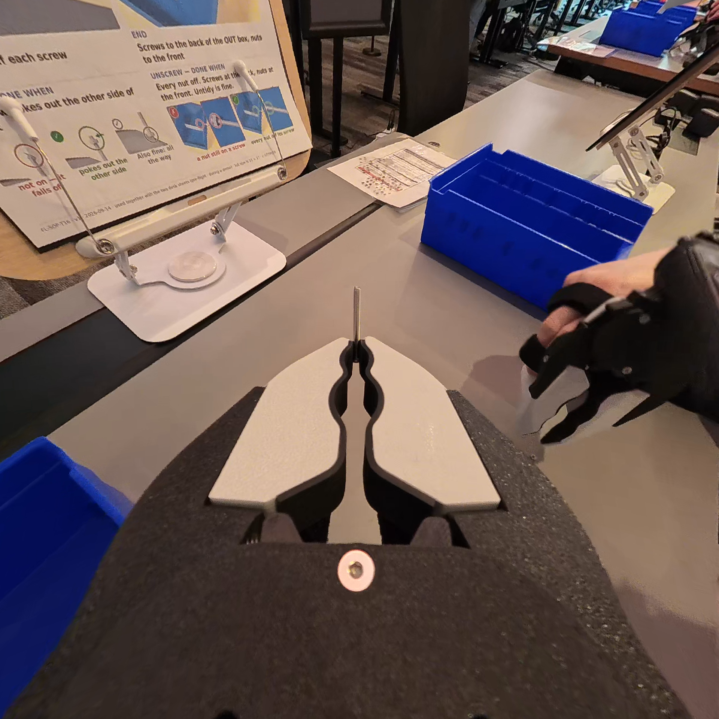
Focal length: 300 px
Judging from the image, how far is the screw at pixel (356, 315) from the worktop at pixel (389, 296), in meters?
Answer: approximately 0.327 meters
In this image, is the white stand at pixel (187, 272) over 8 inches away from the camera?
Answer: yes
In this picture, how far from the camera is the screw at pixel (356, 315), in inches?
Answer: approximately 5.0 inches
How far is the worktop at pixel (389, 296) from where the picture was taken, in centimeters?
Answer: approximately 44.4 centimeters
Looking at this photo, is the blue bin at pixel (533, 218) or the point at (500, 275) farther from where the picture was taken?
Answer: the blue bin at pixel (533, 218)
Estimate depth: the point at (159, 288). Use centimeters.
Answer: approximately 40.3 centimeters
